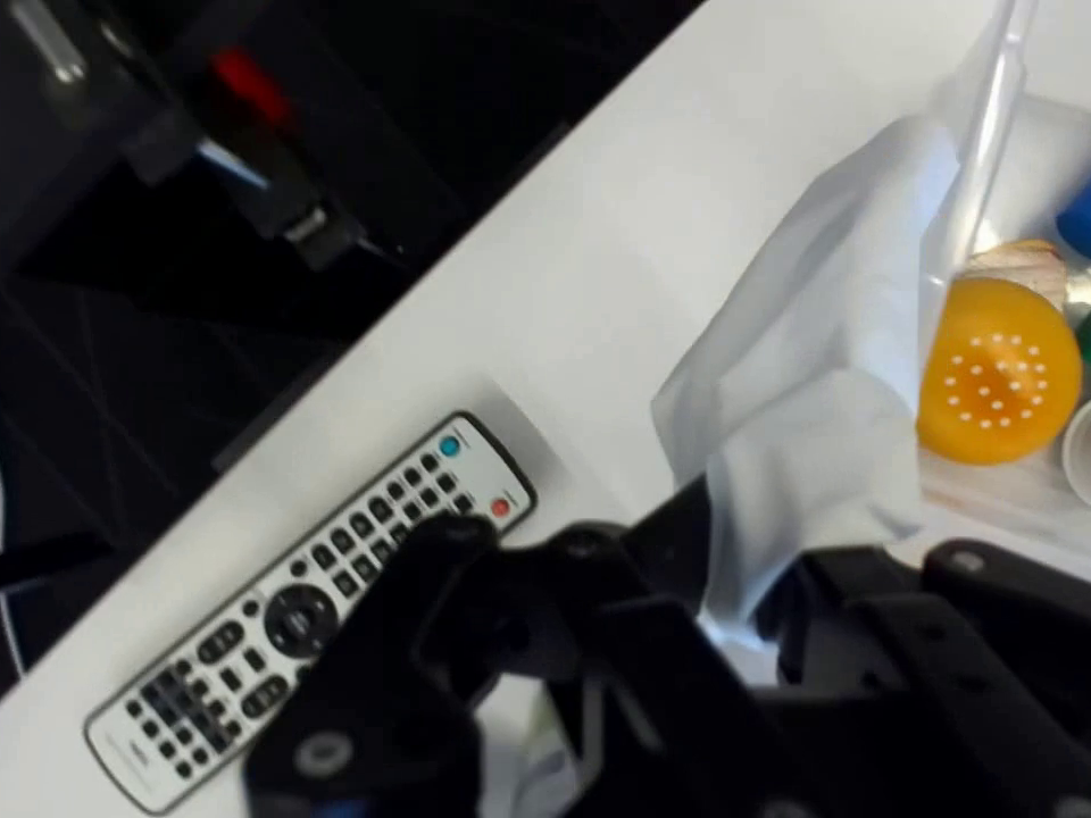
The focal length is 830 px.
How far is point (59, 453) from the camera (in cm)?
122.0
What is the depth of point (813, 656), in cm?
12.1
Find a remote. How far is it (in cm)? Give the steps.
Position in the image: (276, 670)
Edges: (108, 776), (505, 448)
Size in the image = √((505 − 108)² + (776 − 448)²) = 515 px
Real size ≈ 20.9 cm
Depth = focal length × real size / size in the image = 830 × 20.9 / 515 = 33.7 cm
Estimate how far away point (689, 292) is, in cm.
35.5
